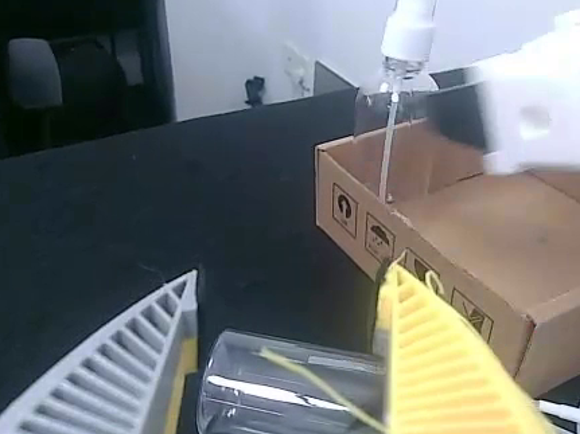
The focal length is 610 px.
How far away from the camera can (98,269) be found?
13.76 inches

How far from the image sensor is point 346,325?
0.314 metres

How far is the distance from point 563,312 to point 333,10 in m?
1.218

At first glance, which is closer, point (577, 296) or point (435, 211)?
point (577, 296)

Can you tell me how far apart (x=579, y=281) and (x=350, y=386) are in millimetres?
178

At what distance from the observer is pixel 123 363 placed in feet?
0.357

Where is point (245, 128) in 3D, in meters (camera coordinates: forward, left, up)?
(0.506, 0.037, 0.074)

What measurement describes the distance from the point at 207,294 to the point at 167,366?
0.731 feet

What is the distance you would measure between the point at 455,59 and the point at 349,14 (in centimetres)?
34.4

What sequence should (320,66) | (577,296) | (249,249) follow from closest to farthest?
(577,296), (249,249), (320,66)

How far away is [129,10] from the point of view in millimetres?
1623

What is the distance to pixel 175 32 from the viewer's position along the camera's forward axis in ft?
5.452

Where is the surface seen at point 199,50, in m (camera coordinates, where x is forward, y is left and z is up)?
(1.706, 0.255, 0.472)

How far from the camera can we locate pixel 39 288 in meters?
0.335

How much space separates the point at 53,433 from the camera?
0.093m

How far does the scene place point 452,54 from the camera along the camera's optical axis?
3.434 ft

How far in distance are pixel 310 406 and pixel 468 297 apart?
0.297 feet

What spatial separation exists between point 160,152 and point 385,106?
213 mm

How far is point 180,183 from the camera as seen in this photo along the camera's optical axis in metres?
0.430

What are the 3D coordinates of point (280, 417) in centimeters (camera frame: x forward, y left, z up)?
(23.5, 0.4, -7.6)

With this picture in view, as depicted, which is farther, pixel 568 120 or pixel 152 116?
pixel 152 116

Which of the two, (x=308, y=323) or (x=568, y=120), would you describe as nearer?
(x=568, y=120)

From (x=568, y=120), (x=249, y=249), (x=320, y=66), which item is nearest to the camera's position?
(x=568, y=120)
